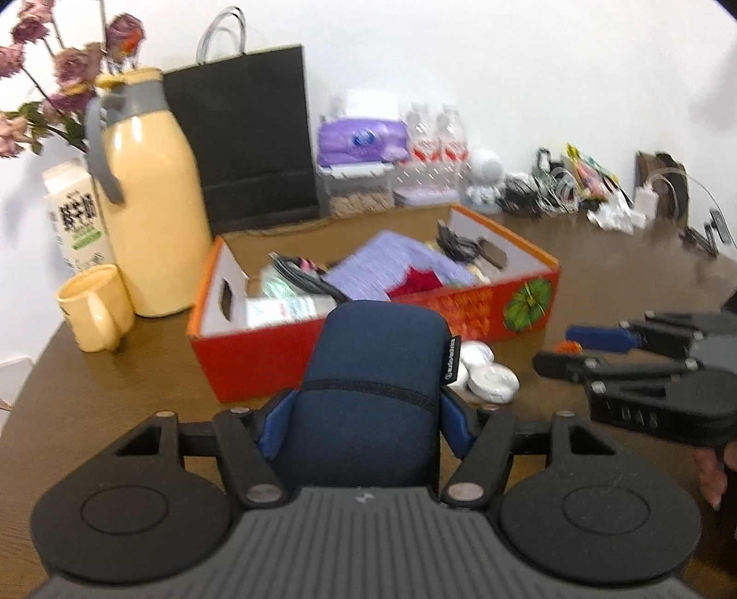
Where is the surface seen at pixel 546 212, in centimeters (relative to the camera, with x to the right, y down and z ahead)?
(40.2, -21.4, 67.5)

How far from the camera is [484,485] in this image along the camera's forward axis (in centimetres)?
6.1

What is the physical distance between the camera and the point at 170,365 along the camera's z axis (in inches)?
12.00

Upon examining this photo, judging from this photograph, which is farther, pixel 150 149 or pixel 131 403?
pixel 150 149

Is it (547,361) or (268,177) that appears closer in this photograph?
(547,361)

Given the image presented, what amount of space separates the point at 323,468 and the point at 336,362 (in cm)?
4.4

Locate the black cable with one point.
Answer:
(300, 277)

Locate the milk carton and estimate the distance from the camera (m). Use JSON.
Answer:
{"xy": [76, 221], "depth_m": 0.353}

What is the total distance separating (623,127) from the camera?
73.5 cm

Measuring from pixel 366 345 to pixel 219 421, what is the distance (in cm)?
7.1

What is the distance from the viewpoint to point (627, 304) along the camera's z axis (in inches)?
13.79

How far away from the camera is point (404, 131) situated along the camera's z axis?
0.47 metres

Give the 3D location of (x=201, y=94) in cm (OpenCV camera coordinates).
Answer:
(-24.4, -31.5, 39.5)

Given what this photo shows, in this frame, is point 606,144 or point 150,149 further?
point 606,144

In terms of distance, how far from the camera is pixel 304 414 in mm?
124

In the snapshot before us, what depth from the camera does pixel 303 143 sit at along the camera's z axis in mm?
468

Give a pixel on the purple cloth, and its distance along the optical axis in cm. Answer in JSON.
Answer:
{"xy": [392, 267], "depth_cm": 35.1}

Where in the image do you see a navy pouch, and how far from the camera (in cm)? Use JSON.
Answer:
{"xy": [373, 383], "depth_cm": 13.0}

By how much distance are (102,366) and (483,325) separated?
405 millimetres

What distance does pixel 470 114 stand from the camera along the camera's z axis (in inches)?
24.58

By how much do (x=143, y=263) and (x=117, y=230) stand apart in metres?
0.05

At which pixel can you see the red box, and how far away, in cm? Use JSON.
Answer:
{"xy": [258, 364], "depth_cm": 24.5}
